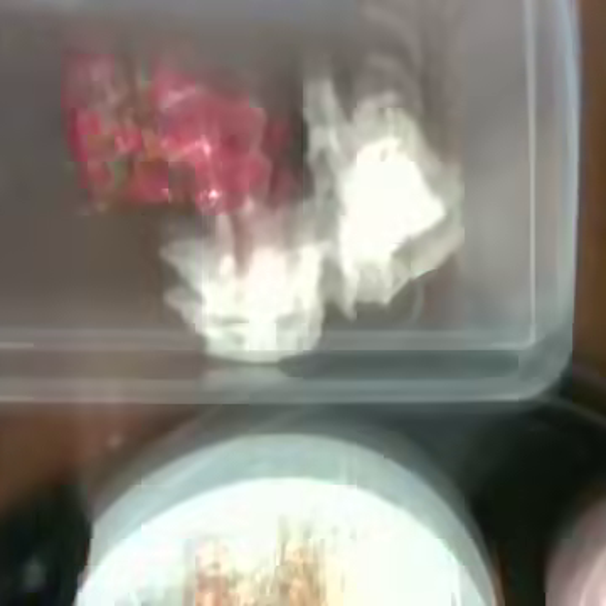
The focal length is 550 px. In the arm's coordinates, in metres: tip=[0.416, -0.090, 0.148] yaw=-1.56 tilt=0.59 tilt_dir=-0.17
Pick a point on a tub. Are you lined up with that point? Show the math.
Tub: at (542, 201)
Where the gripper would land: (314, 420)
Gap right in the picture ~ 0.112 m
Gap up in the picture ~ 0.107 m
Picture right, in the arm's axes = (cos(yaw), sin(yaw)) = (cos(-1.56), sin(-1.56)) = (0.011, -1.000)
Picture up, in the arm's axes = (-sin(yaw), cos(yaw)) = (1.000, 0.011)
Move = gap right * picture right + gap up * picture up = 0.112 * (0.011, -1.000) + 0.107 * (1.000, 0.011) = (0.108, -0.111) m
Goal = tip + move = (0.416, -0.090) + (0.108, -0.111) = (0.524, -0.201) m
Distance to move = sqrt(0.108**2 + (-0.111)**2) = 0.155 m
Lined up (within 0.02 m)? 0.155 >= 0.02, so no
